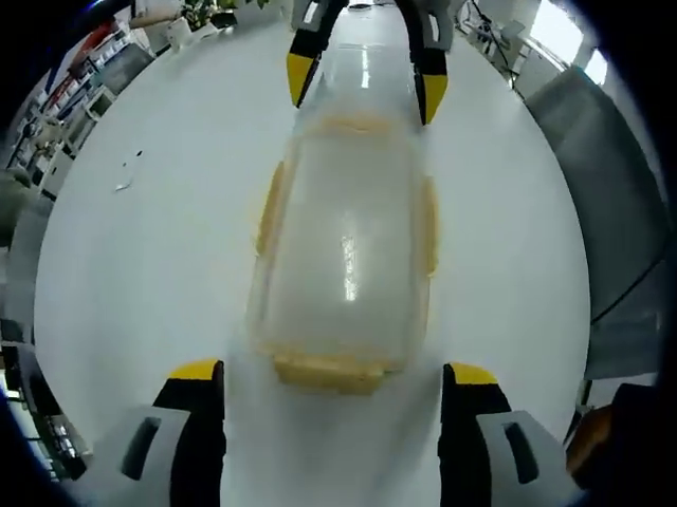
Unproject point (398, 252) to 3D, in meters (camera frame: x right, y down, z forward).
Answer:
(0.042, -0.006, 0.144)

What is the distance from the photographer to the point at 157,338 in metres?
0.138

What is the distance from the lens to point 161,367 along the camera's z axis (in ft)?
0.431

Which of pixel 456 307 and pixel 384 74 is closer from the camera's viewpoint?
pixel 456 307

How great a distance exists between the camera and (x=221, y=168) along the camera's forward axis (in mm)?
175

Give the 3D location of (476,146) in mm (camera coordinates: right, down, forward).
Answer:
(143, -116, 170)

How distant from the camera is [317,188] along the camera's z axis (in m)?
0.160

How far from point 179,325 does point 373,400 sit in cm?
15.4

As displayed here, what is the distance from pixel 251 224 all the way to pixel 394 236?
0.340 ft

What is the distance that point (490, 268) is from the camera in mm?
141

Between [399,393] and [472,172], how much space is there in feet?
0.620

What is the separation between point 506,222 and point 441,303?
0.099m

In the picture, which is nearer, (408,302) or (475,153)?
(408,302)

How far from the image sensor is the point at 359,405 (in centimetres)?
12.3

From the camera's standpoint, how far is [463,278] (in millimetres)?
140

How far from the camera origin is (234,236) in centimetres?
15.6

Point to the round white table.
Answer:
[138,275]

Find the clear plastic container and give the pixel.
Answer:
(345, 254)
